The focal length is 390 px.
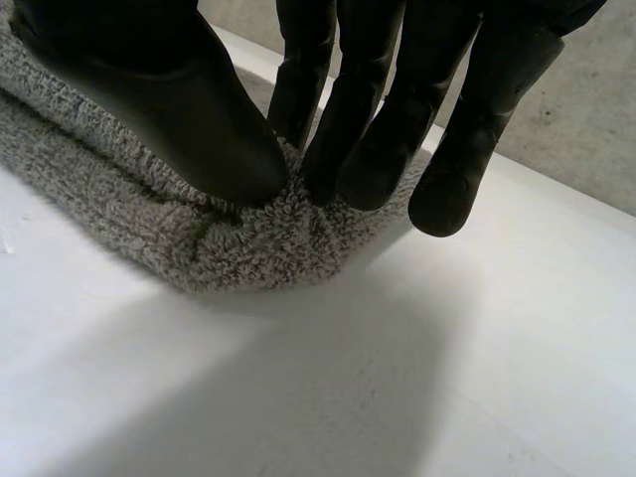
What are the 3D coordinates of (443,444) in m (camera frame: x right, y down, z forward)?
(0.036, 0.058, 0.108)

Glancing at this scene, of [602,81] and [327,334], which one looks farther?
[602,81]

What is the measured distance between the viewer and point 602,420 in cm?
13.8

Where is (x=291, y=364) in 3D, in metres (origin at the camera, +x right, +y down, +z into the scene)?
(-0.007, 0.038, 0.116)

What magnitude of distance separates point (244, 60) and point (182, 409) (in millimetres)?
608

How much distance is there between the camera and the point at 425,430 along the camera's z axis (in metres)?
0.110

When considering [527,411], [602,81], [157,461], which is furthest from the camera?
[602,81]

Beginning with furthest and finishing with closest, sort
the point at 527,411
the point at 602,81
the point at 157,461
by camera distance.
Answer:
the point at 602,81 → the point at 527,411 → the point at 157,461

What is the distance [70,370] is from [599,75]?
25.41 inches

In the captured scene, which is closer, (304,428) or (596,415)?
(304,428)

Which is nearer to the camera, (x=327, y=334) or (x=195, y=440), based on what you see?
(x=195, y=440)

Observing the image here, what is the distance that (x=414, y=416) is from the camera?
113 millimetres

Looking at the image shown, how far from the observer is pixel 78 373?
94 millimetres

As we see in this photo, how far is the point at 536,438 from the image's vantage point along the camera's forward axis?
121 mm

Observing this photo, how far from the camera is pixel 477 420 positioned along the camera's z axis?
0.392 feet

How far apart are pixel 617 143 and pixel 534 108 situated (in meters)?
0.114

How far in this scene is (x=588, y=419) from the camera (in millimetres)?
136

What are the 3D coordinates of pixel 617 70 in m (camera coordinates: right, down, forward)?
(0.387, -0.211, 0.496)

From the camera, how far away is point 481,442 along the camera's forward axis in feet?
0.371

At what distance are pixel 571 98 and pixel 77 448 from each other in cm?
64.5

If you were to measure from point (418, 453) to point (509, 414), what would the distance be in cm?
4.2

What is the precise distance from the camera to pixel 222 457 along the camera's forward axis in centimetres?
8.6
